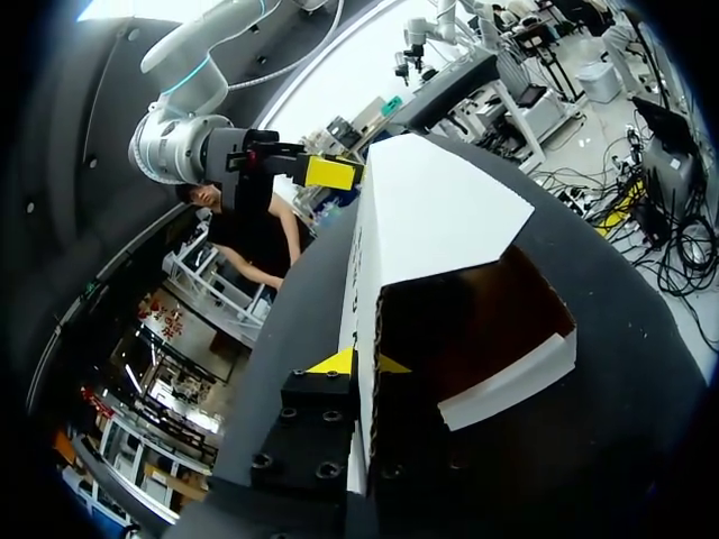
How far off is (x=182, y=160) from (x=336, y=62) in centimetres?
483.9

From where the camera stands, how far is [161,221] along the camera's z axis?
9.425ft

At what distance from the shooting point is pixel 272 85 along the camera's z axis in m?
3.309

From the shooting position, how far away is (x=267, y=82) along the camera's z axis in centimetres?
325.2

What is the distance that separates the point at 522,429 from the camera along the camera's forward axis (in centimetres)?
7.2

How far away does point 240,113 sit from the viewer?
3629mm

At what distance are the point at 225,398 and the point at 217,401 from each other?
432 millimetres

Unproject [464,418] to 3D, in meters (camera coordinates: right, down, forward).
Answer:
(0.054, 0.081, 0.096)

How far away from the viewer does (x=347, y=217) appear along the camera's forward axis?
60.1 cm

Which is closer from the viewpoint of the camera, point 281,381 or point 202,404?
point 281,381

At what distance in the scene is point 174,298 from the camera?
261.5cm

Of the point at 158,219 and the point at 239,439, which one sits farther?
the point at 158,219

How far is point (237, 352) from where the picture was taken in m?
3.864

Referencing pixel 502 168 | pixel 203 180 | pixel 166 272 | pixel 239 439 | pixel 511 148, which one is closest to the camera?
pixel 502 168

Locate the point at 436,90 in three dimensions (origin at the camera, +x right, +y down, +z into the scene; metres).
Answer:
(0.445, -1.032, 1.084)

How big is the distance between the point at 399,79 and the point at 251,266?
169.92 inches

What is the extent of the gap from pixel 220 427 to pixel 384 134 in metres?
5.762

